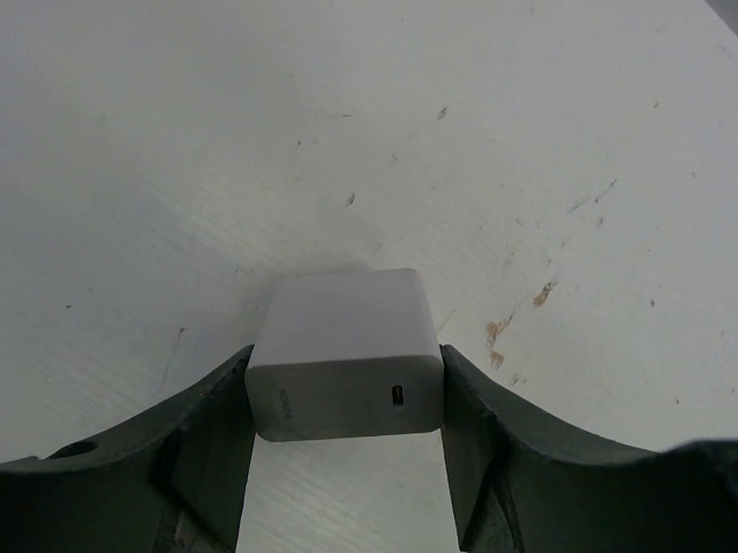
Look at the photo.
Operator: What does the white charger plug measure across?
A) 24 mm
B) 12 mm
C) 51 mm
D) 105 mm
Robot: C) 51 mm
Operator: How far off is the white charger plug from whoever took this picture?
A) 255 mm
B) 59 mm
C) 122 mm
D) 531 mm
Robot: C) 122 mm
